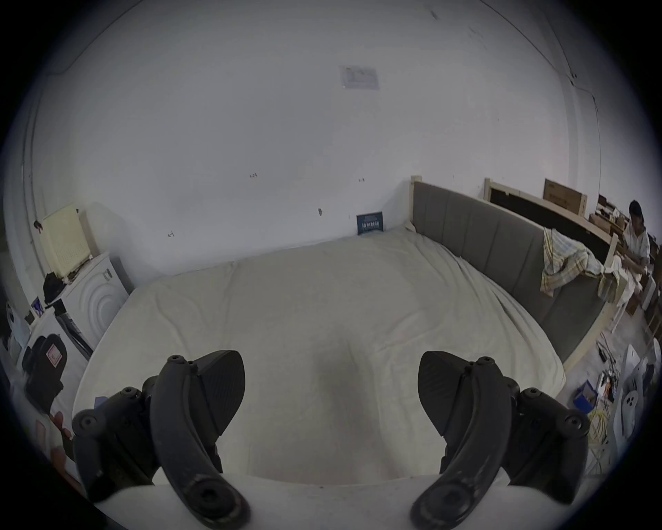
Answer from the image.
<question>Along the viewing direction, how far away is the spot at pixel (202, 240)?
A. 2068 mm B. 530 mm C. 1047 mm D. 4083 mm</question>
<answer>C. 1047 mm</answer>
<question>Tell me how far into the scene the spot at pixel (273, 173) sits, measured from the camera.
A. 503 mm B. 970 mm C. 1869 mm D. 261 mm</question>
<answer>B. 970 mm</answer>
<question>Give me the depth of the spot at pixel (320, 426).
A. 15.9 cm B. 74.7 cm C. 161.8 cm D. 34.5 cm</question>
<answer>D. 34.5 cm</answer>
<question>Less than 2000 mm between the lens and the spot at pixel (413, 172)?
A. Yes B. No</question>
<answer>A. Yes</answer>
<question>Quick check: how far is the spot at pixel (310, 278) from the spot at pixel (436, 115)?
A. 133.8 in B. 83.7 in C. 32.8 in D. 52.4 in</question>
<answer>D. 52.4 in</answer>
